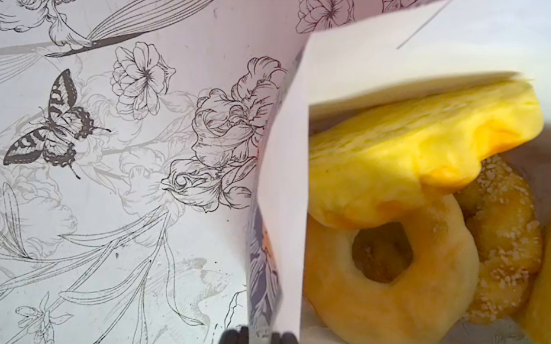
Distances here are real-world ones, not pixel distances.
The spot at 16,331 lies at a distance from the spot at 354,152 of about 32.4 centimeters.
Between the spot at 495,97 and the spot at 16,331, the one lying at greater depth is the spot at 16,331.
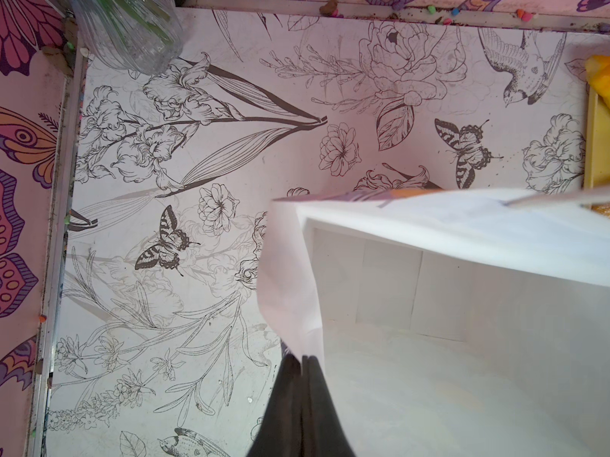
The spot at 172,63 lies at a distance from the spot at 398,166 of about 33.0 centimeters.
